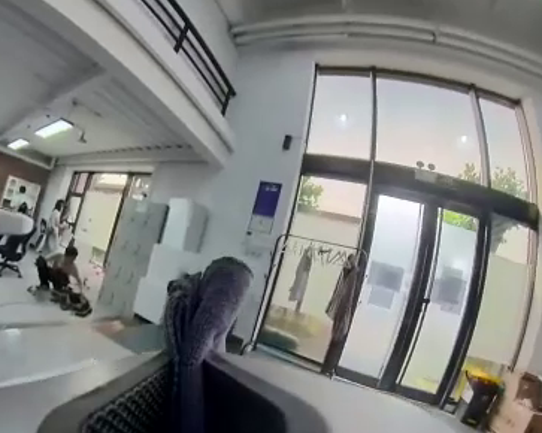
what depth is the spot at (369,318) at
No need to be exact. 100 in.
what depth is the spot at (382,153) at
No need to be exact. 117 in.
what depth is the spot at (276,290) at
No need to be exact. 109 in.
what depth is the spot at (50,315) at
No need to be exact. 65 in.
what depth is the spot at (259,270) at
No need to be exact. 106 in.
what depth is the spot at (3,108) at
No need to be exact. 73 in.
